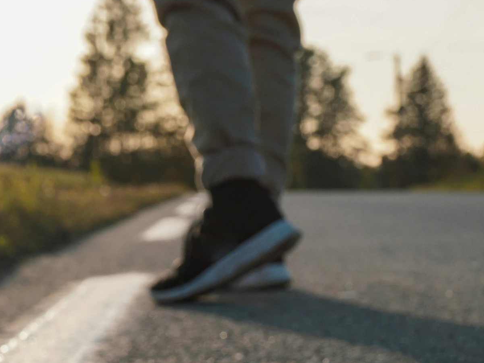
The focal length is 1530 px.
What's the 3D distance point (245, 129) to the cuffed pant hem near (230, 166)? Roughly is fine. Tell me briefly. I'd say 7 centimetres.
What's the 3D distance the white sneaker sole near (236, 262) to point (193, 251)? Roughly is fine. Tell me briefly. I'd say 8 centimetres.
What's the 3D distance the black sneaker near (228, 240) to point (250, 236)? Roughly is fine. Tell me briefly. I'd say 4 centimetres.
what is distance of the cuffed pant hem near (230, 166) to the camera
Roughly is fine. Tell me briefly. 254 centimetres or so.
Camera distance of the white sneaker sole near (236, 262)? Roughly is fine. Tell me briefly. I'd say 257 centimetres.
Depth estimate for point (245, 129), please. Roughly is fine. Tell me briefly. 255 centimetres.
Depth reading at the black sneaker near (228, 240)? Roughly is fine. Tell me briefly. Around 256 centimetres.
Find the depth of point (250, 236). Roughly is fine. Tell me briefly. Roughly 256 centimetres.
